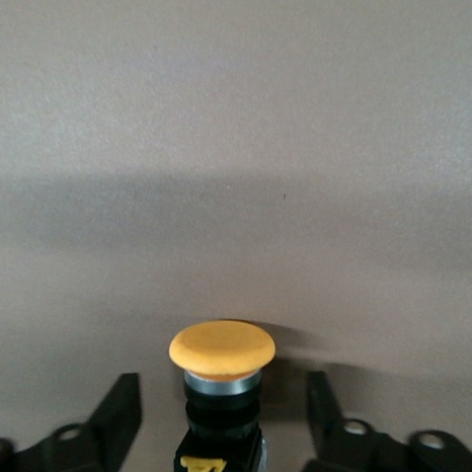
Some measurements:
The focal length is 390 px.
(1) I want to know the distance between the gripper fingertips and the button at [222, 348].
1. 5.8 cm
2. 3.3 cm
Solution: 2.
